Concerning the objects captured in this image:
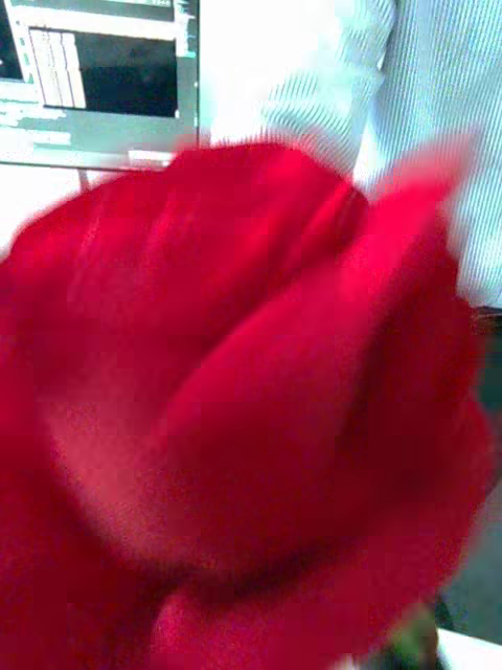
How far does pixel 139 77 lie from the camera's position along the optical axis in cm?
142.5

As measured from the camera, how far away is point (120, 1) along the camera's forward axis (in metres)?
1.288

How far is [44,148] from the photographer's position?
1569 mm

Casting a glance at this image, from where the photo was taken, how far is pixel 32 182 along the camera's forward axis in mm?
1918

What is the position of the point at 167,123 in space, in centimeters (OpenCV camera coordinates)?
(-29.1, -79.7, 152.5)

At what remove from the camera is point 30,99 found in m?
1.455

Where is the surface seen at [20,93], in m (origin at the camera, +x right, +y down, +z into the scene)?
(-0.800, -0.862, 1.442)

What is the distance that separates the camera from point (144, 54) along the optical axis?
4.537 ft

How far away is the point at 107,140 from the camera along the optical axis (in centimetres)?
155.9

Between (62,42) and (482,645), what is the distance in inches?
71.18

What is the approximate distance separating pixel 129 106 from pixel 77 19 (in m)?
0.278

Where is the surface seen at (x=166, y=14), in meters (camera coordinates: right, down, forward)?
(-0.256, -1.044, 1.316)

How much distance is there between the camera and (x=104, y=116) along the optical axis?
150.4 centimetres

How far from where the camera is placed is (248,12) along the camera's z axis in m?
1.404
